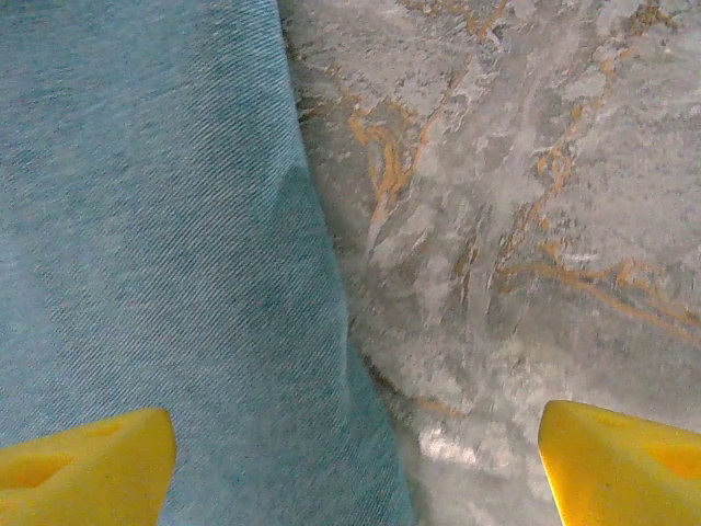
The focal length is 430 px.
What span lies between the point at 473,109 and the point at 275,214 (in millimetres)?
69

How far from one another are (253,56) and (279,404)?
0.316 ft

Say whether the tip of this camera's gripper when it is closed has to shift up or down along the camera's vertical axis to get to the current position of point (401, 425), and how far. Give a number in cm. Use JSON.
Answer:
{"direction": "down", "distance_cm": 2.2}

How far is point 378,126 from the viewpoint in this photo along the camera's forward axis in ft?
0.454

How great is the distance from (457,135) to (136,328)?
0.112 m

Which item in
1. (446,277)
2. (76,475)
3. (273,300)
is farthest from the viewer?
(446,277)

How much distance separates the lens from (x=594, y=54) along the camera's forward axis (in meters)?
0.121

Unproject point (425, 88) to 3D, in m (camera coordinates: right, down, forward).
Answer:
(0.023, -0.055, 0.133)

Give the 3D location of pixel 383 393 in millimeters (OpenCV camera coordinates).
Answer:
(11, 46, 151)

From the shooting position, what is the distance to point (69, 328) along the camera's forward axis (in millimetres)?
127

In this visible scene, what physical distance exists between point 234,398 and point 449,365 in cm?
7.0

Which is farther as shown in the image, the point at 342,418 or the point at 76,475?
the point at 342,418

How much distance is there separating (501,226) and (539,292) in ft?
0.078

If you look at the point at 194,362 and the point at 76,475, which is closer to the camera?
the point at 76,475

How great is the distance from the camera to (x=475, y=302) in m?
0.139

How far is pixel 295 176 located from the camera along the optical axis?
0.419 feet

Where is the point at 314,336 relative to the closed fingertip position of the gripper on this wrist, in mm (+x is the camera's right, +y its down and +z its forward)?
(-11, -15, 26)

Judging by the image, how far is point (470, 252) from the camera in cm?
13.7

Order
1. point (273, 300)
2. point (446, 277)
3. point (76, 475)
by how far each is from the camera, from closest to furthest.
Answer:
1. point (76, 475)
2. point (273, 300)
3. point (446, 277)

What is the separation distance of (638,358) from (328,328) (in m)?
0.095

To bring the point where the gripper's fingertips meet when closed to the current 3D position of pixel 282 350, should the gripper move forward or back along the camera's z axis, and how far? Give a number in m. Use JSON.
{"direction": "forward", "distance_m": 0.024}

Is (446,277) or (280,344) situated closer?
(280,344)

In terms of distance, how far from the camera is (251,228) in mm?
115

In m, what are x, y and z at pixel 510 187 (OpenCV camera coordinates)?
(0.049, -0.023, 0.131)

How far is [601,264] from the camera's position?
0.420 feet

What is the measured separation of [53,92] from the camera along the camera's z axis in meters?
0.123

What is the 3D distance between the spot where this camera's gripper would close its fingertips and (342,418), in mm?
31
